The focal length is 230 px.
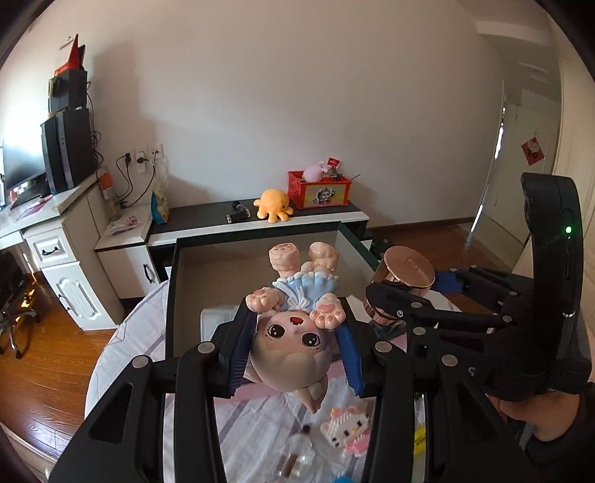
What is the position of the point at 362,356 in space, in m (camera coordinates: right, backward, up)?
(0.023, -0.068, -0.037)

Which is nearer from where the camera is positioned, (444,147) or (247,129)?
(247,129)

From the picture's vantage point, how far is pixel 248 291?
31.8 centimetres

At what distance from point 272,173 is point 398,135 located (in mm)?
999

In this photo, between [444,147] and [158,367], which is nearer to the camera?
[158,367]

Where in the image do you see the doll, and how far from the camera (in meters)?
(294,334), 0.090 meters

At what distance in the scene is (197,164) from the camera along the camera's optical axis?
1131 mm

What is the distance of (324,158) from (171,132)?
0.93m

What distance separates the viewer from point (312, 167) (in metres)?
1.25

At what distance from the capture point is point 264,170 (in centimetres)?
129.0

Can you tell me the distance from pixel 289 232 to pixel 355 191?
1353mm

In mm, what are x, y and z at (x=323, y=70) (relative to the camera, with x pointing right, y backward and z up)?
(185, -1044, 1015)

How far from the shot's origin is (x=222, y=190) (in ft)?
4.16

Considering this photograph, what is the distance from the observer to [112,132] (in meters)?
0.83

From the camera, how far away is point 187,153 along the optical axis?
1076 millimetres

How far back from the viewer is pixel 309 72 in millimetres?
1031

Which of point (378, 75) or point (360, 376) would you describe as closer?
point (360, 376)

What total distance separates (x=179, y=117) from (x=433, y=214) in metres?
2.41
